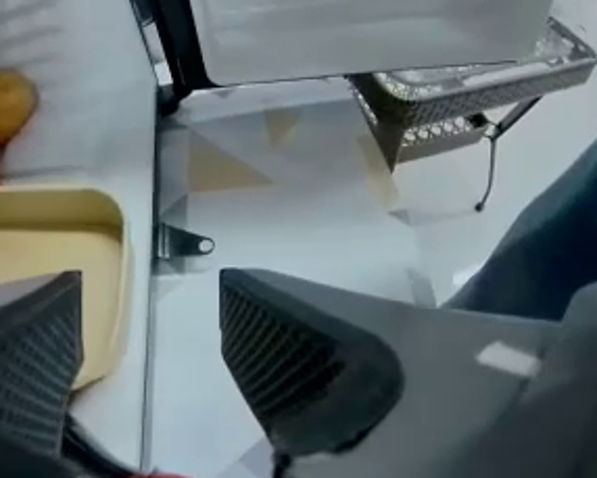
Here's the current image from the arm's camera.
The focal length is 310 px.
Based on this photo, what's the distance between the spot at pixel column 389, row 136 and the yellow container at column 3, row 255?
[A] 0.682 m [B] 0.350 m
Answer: [A]
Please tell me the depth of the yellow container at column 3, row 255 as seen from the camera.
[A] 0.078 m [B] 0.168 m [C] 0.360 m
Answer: [B]
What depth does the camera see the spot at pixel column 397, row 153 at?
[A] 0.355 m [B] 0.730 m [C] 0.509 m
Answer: [B]
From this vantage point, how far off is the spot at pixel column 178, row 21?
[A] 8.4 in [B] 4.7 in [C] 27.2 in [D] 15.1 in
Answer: [A]
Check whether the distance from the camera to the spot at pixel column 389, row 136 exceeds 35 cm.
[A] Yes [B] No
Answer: [A]
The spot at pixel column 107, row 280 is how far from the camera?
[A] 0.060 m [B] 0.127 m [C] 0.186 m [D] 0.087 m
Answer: [C]
